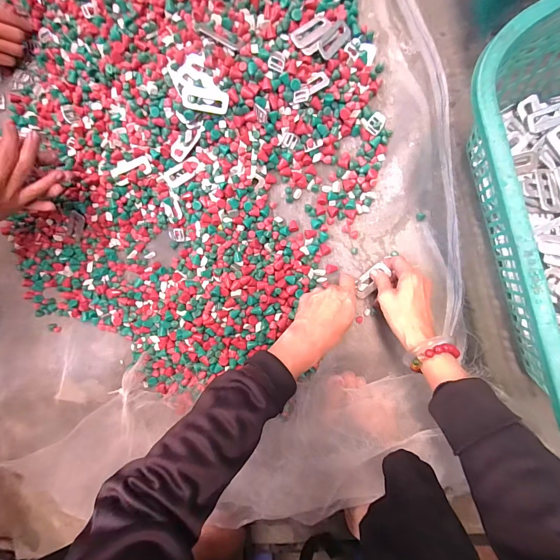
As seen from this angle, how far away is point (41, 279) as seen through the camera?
0.535 meters

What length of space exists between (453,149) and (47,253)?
0.644 meters

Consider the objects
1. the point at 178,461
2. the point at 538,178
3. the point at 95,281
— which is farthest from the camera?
the point at 95,281

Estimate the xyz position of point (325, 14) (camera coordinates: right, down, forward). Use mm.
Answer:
(62, -361, 434)

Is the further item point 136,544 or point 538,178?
point 538,178

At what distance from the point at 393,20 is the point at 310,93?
164mm

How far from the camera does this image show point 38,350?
0.542 metres

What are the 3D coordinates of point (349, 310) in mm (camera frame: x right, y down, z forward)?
(87, 38, 397)

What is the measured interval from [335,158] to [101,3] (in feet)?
1.399

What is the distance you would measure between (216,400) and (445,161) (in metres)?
0.417

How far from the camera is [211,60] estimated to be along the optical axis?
41.7 centimetres

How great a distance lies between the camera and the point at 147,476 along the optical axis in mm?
253

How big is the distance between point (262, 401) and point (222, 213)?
28.7cm

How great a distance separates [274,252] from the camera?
0.485m

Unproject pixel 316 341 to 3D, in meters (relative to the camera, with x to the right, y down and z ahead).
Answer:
(0.043, 0.072, 0.371)

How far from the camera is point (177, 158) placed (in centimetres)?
47.1

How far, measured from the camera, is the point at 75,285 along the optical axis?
1.730ft

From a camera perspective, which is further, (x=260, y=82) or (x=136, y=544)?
(x=260, y=82)

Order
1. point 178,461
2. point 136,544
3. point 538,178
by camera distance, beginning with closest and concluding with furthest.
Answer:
point 136,544
point 178,461
point 538,178

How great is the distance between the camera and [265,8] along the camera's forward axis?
437mm

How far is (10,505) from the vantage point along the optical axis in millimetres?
563

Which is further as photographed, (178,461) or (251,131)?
(251,131)

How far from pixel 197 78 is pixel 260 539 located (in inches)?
26.82
